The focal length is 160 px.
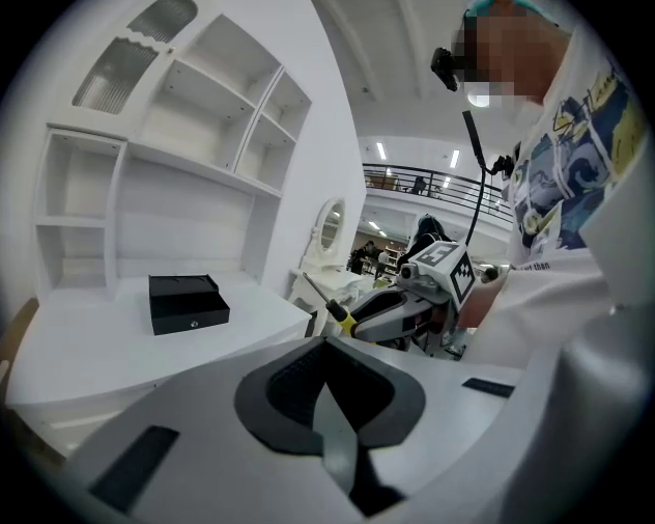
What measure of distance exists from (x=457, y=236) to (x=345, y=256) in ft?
12.902

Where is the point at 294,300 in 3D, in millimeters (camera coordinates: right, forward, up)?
(-302, 1412, -357)

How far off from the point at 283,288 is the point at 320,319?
42.9 cm

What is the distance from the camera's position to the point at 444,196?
335.4 cm

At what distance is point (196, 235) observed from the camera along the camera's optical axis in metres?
0.645

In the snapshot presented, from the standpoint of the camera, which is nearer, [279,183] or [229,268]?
[279,183]

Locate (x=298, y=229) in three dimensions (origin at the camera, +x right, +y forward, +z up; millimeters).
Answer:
(-244, 1312, 276)

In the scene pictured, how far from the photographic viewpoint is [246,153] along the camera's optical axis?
70.8cm

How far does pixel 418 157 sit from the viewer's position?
389.5 cm

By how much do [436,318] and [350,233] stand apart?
217.3 cm

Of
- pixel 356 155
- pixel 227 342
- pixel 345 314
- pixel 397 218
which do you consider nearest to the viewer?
pixel 345 314

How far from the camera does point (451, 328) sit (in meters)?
0.166

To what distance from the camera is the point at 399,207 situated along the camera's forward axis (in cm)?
363.7

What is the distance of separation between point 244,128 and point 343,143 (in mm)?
1290

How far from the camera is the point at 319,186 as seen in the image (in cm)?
135.3

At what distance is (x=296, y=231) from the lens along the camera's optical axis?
1.302m

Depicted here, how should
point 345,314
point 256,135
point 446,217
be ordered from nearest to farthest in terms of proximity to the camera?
point 345,314 → point 256,135 → point 446,217

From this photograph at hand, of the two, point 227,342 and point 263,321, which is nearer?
point 227,342

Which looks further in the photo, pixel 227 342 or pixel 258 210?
pixel 258 210

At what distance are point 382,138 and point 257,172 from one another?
5.059m

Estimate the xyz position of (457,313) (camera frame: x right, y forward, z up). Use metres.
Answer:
(0.168, 0.163, -0.067)

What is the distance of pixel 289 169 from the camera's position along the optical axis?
74.9cm

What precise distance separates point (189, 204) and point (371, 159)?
5.507 m
